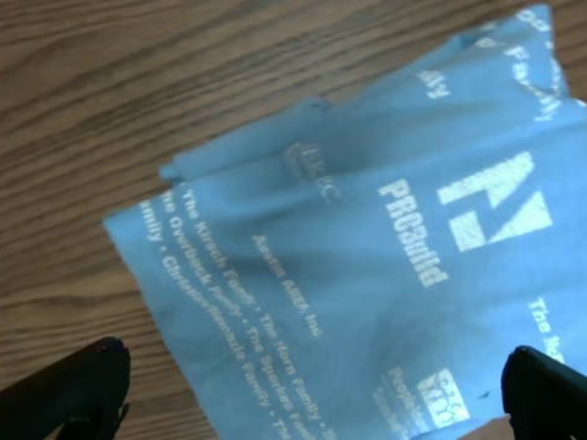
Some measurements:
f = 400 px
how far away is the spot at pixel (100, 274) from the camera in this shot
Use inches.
The camera is 8.5 inches from the spot at pixel (100, 274).
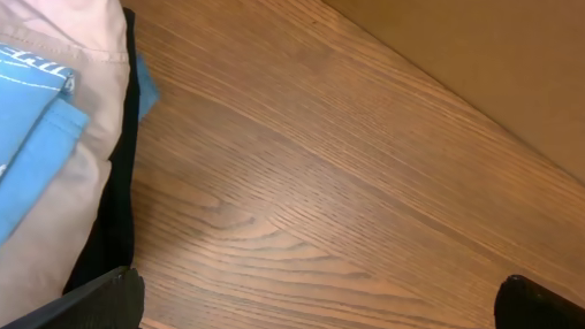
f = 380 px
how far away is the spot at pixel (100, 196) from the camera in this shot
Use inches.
The camera is 10.1 inches from the spot at pixel (100, 196).
